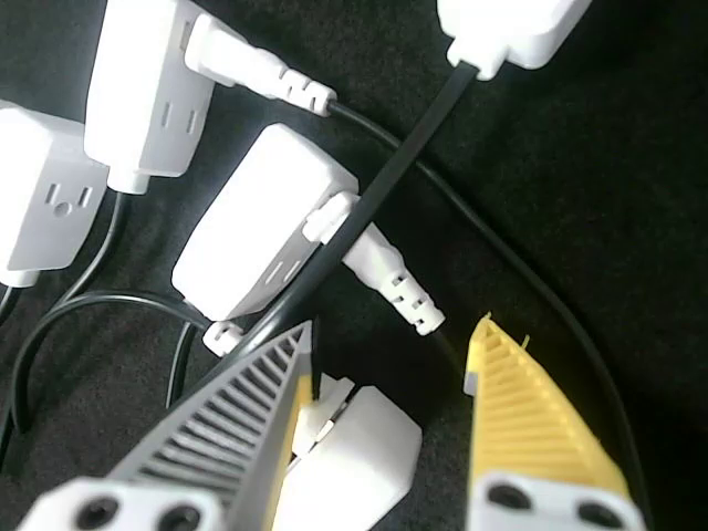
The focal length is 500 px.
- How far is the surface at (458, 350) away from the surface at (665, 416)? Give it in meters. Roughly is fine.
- 0.05 m
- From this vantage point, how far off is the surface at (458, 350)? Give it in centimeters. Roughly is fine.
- 13 cm
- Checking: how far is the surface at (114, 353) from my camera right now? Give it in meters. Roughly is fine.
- 0.17 m
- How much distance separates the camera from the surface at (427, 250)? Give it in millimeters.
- 132 mm
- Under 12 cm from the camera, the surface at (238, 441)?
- yes
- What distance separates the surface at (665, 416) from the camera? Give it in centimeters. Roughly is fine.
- 11 cm
